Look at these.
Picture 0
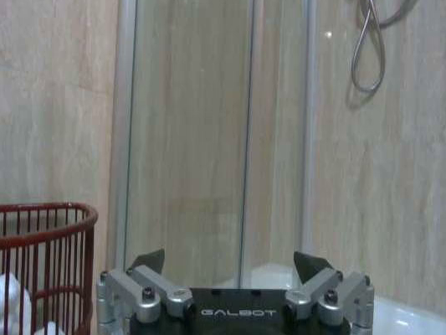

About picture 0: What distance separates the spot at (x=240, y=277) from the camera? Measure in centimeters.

46.7 cm.

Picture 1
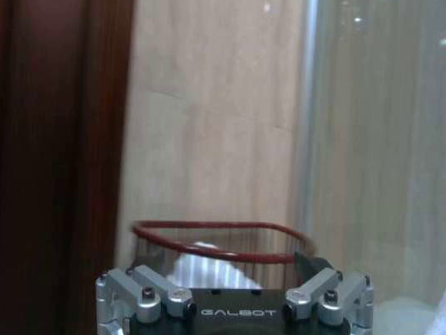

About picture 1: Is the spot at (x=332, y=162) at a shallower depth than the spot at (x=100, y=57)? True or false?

False.

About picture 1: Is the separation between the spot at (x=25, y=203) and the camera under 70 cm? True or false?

True.

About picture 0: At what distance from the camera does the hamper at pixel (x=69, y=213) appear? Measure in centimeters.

58.4 cm.

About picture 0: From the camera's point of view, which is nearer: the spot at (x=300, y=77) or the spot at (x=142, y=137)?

The spot at (x=300, y=77).

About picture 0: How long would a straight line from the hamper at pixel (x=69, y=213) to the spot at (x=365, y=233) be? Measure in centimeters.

99.0 cm.

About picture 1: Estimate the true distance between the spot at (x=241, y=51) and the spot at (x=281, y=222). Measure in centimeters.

36.3 cm.

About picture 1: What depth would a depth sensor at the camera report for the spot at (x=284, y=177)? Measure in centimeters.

77.8 cm.

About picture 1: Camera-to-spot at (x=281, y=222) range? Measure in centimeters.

77.0 cm.

